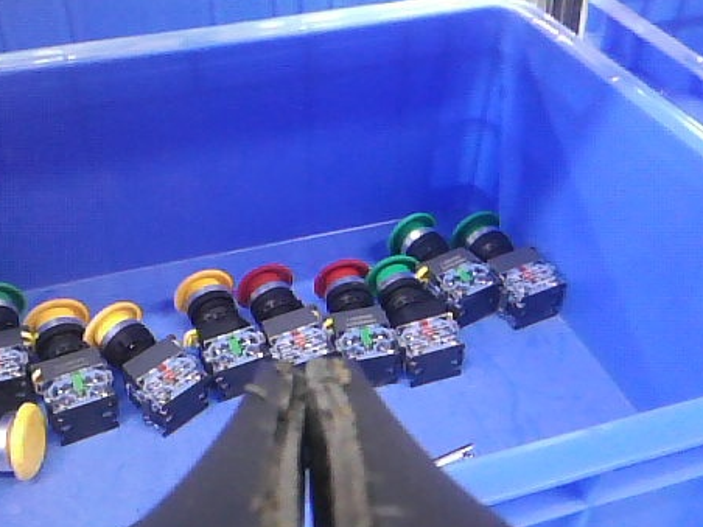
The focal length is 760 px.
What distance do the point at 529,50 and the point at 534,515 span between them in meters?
0.326

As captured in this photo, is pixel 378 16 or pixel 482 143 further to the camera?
pixel 482 143

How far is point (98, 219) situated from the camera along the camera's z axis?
0.480 meters

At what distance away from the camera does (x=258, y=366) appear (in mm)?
435

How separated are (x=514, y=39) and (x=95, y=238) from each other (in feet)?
0.976

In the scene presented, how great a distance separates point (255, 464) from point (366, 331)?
36.2 cm

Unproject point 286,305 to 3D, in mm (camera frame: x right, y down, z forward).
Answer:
(-39, 26, 463)

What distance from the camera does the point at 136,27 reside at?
73.0 cm

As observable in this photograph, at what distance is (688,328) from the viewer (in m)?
0.393

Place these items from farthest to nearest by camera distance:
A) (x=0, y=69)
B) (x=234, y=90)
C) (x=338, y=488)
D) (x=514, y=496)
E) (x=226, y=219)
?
1. (x=226, y=219)
2. (x=234, y=90)
3. (x=0, y=69)
4. (x=514, y=496)
5. (x=338, y=488)

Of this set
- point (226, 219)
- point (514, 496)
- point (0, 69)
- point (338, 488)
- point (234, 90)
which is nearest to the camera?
point (338, 488)

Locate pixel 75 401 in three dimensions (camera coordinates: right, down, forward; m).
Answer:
(-0.146, 0.073, 0.400)

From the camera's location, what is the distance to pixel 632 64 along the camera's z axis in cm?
47.7

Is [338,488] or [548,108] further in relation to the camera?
[548,108]

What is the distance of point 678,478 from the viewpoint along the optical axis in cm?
24.7

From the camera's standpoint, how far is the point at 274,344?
43.8cm

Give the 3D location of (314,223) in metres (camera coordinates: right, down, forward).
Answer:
(-0.026, -0.029, 0.543)

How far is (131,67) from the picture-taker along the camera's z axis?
0.424 m

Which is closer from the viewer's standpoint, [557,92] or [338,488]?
[338,488]

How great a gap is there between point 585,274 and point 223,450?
40.7 centimetres

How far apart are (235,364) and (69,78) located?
185 millimetres

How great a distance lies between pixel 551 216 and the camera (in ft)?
1.604

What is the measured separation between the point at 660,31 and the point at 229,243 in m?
0.302
